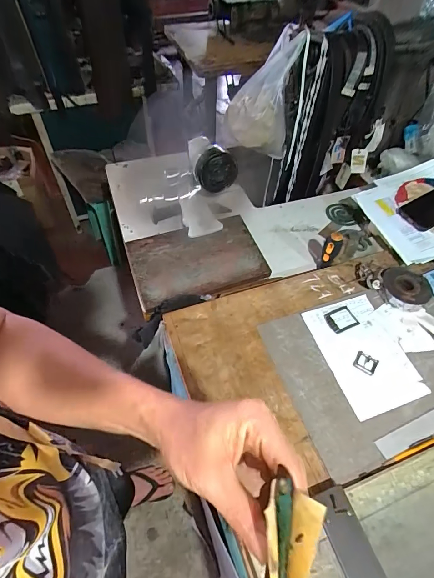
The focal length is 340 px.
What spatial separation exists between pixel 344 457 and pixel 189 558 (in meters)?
0.884

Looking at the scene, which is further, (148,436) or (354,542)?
(354,542)

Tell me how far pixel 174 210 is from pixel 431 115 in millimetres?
736

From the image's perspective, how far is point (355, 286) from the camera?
2.352 feet

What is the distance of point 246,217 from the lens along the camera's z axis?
872 mm

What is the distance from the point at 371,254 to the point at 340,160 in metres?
0.369

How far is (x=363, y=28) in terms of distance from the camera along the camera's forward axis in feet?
2.545

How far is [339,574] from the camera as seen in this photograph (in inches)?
16.83

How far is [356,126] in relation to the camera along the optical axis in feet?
3.025

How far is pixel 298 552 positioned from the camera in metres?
0.201

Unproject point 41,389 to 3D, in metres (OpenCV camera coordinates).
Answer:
(-0.171, 0.098, 0.333)

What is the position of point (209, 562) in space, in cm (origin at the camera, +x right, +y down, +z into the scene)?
(-2.4, 86.9, 108.6)

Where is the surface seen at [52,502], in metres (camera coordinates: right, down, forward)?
(-0.142, 0.186, 0.297)

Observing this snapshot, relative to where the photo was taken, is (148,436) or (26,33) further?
(26,33)

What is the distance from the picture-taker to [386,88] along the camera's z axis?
896mm

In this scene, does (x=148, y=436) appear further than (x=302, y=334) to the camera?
No

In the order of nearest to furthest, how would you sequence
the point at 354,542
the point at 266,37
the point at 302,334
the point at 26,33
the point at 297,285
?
the point at 354,542
the point at 302,334
the point at 297,285
the point at 26,33
the point at 266,37

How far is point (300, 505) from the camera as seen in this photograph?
0.679ft

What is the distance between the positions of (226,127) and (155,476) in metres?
1.142

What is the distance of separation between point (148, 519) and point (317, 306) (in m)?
0.957

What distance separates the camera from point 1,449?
1.091 feet

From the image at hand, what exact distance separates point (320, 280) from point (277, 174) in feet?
1.783

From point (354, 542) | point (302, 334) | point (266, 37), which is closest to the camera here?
point (354, 542)
